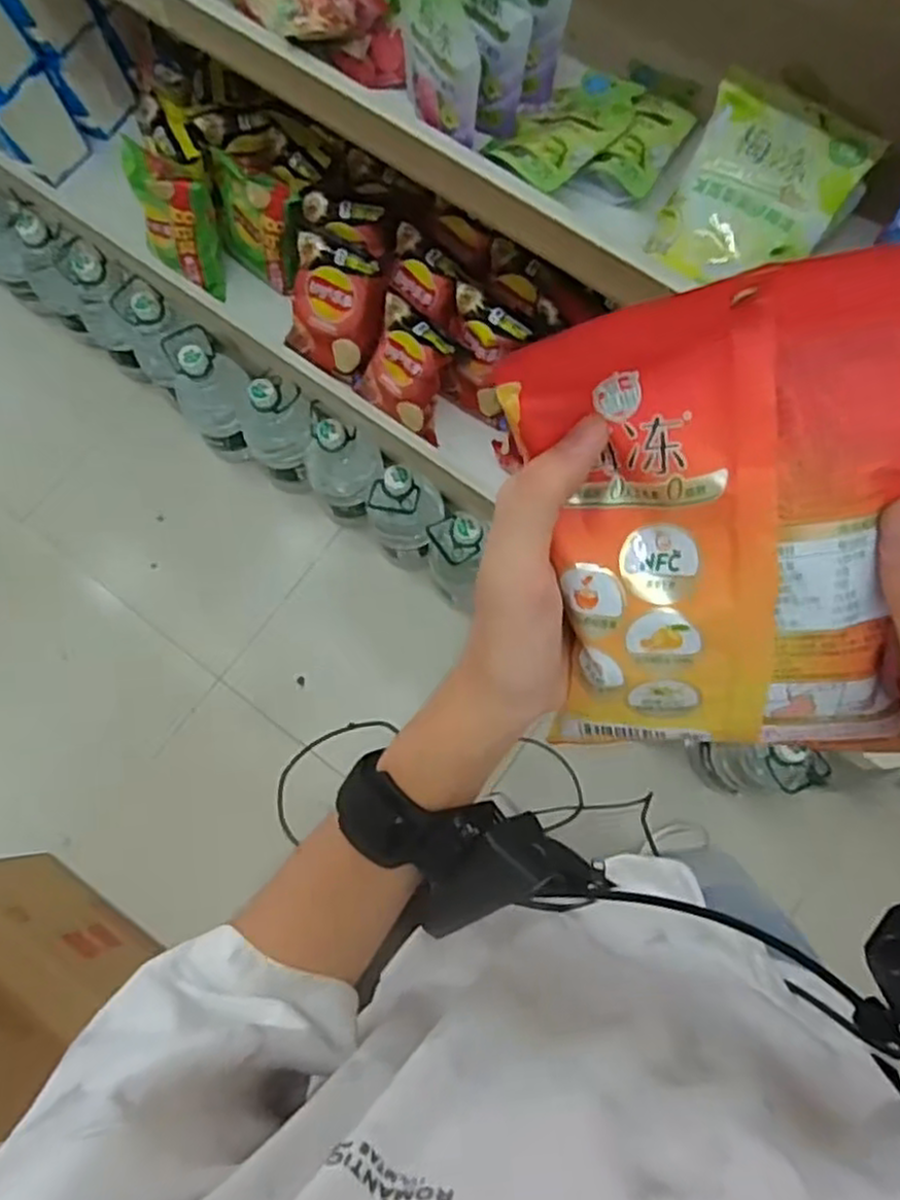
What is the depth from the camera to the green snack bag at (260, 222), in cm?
119.3
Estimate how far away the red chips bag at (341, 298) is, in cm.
117.1
